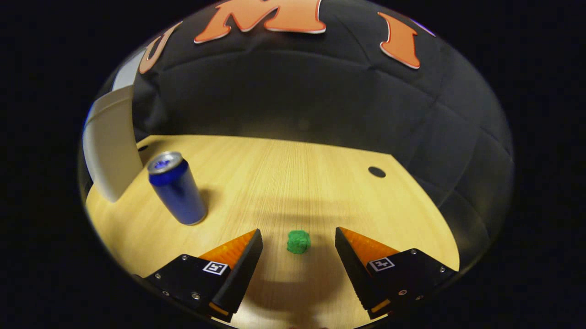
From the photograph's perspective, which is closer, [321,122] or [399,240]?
[399,240]

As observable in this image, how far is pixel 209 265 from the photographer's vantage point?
0.063 metres

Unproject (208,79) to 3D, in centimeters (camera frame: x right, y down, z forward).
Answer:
(-28.1, -33.0, 33.4)

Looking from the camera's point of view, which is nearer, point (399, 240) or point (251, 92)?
point (399, 240)

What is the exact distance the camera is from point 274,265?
148 millimetres

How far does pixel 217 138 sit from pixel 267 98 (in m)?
0.246

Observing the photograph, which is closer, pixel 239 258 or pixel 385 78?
pixel 239 258

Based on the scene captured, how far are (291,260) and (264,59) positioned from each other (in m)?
0.524

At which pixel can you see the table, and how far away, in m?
(297, 183), 0.318 m

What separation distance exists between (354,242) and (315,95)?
1.425ft

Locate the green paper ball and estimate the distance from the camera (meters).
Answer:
(299, 241), 0.155 meters

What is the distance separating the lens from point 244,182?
0.976ft

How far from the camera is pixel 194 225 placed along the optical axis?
178mm

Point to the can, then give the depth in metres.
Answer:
(177, 188), 0.142 metres

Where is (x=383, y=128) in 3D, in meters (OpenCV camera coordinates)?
(0.334, -0.171, 0.456)

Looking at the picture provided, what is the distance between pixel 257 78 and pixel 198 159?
12.57 inches

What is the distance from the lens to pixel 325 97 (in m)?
0.396

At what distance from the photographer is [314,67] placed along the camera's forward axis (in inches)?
12.85

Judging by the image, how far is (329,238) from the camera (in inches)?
7.66

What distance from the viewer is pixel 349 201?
0.276m
